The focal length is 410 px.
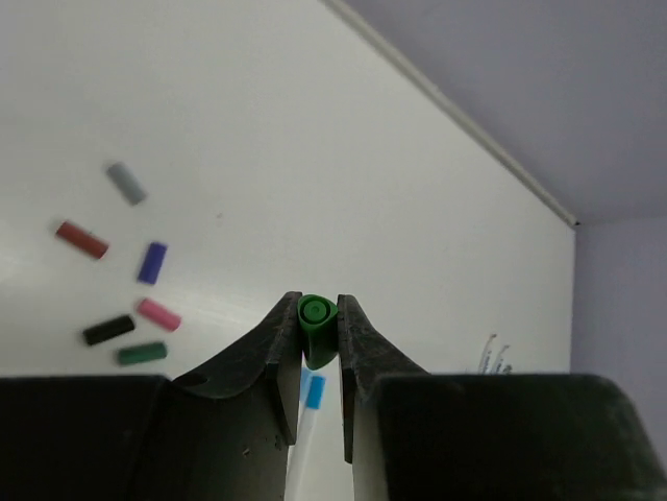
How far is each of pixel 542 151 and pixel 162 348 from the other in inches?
25.75

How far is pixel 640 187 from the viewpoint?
72.2cm

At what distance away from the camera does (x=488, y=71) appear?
0.524 meters

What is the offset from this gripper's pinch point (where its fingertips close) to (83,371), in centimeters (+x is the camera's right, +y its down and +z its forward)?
(-16.1, 5.9, 11.7)

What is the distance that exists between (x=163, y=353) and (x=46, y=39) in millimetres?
225

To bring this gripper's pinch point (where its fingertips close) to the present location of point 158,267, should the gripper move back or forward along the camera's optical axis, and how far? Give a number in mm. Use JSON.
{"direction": "forward", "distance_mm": 148}

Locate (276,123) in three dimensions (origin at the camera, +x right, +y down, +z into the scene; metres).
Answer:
(-0.056, -0.125, 0.384)

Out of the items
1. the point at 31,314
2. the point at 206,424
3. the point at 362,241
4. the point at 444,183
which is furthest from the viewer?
the point at 444,183

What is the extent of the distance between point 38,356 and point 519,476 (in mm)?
302

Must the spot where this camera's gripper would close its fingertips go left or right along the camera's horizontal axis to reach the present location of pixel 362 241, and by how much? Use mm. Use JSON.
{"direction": "right", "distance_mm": 34}

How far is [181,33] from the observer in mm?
329

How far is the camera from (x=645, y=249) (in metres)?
0.805

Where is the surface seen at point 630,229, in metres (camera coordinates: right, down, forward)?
(0.609, -0.056, 0.836)

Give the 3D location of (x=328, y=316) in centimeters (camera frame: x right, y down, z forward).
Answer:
(-0.2, 1.8, 12.1)

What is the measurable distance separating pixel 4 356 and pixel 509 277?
0.637 meters

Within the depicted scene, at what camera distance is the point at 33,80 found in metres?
0.260

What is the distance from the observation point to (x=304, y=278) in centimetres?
39.1

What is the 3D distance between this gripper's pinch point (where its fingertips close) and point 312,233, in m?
0.255

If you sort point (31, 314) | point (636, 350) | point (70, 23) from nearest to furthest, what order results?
point (31, 314) → point (70, 23) → point (636, 350)

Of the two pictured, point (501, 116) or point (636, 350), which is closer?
point (501, 116)

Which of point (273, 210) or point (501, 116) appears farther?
point (501, 116)

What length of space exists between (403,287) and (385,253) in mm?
51

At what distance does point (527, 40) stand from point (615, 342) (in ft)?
2.054

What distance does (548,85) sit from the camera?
0.527 m

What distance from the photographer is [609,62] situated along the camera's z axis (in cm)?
47.3

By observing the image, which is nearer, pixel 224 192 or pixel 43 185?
pixel 43 185

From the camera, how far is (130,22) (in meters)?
0.303
